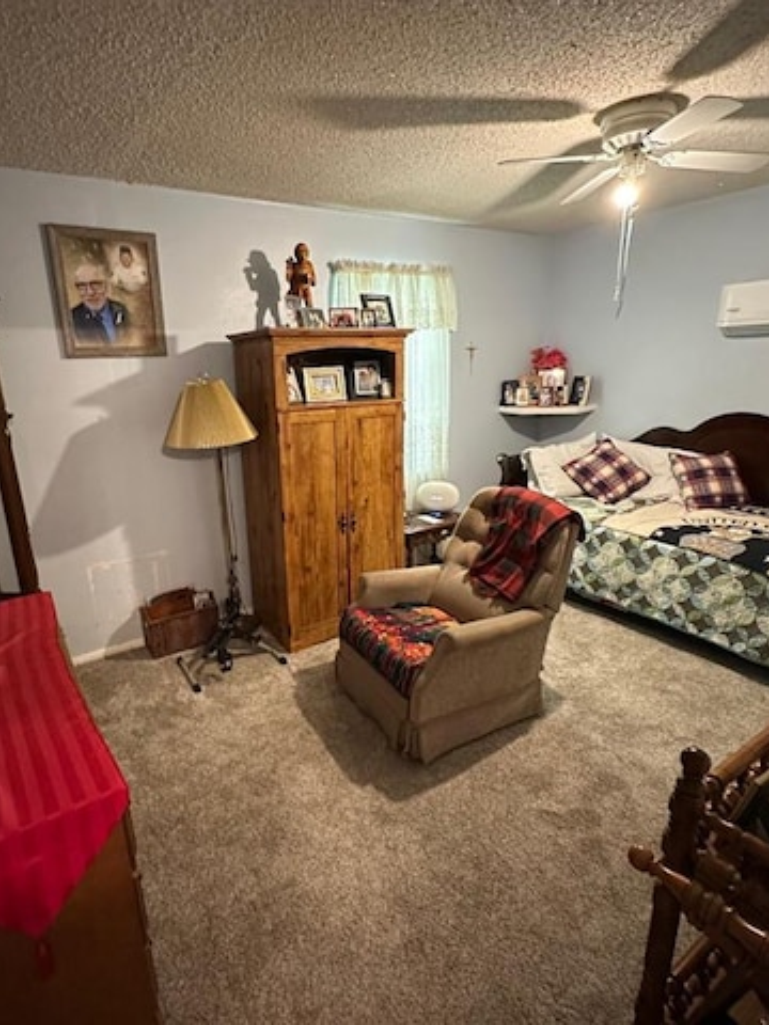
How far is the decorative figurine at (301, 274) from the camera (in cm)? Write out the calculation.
Edge pixels: (302, 242), (302, 306)
Physical span ≈ 33.7 cm
Span in the image = 306 − 242 = 64 px
Focal length ≈ 540 px
Distance from the camera = focal length × physical span / span in the image = 540 × 33.7 / 64 = 284.3 cm
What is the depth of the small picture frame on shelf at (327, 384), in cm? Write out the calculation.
Edge pixels: (302, 385), (346, 385)
Physical span ≈ 24.1 cm
Span in the image = 346 − 302 = 44 px
Distance from the camera = focal length × physical span / span in the image = 540 × 24.1 / 44 = 295.8 cm
